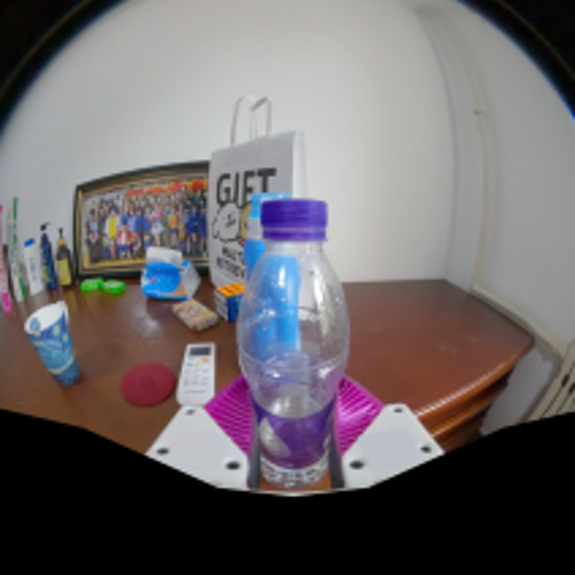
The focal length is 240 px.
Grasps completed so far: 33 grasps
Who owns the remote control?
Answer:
I can't tell from the photo who owns the remote control.
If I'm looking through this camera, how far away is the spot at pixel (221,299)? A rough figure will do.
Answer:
45 cm
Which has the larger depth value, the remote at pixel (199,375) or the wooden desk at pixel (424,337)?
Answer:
the wooden desk
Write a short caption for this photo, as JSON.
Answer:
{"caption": "A clear bottle in front of a gripper, with assorted items on a wooden desk"}
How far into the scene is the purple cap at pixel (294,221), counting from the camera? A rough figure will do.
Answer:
9 cm
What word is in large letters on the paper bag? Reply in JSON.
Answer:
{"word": "GIFT"}
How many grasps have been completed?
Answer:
33 grasps have been completed so far.
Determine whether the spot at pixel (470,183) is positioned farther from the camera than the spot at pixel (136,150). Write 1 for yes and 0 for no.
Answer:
1
